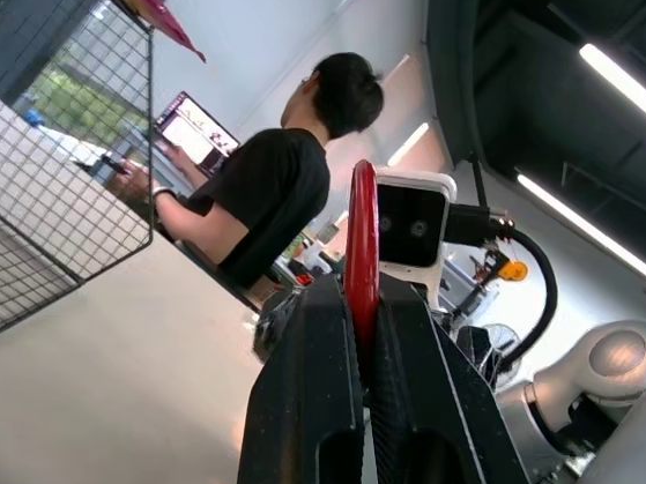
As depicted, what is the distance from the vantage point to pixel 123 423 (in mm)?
282

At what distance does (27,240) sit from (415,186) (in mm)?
334

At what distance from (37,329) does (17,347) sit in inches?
1.09

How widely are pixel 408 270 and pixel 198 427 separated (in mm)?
220

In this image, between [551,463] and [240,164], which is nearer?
[551,463]

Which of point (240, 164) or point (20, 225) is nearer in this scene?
point (20, 225)

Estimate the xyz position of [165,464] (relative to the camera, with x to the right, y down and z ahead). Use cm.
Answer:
(-9.9, 14.1, 27.9)

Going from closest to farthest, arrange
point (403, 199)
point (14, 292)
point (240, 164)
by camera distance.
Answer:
point (403, 199) < point (14, 292) < point (240, 164)

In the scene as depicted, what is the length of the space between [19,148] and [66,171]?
0.228 feet

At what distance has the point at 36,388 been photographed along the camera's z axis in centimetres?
25.0

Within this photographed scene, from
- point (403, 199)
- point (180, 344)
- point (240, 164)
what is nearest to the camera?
point (403, 199)

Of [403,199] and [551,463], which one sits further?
[551,463]

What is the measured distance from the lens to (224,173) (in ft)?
3.40

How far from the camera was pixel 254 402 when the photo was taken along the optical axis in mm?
64

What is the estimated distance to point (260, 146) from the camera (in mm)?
1036

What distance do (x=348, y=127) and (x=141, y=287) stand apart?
789 millimetres

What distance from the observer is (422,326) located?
0.07 metres

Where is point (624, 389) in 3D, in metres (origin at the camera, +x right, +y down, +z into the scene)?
(0.196, 0.096, 0.296)

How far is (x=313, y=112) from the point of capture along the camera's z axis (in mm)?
1115

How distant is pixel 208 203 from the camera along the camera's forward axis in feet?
3.35

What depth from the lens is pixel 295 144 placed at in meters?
1.04

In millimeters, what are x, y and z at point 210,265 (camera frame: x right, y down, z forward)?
(-237, 49, 962)
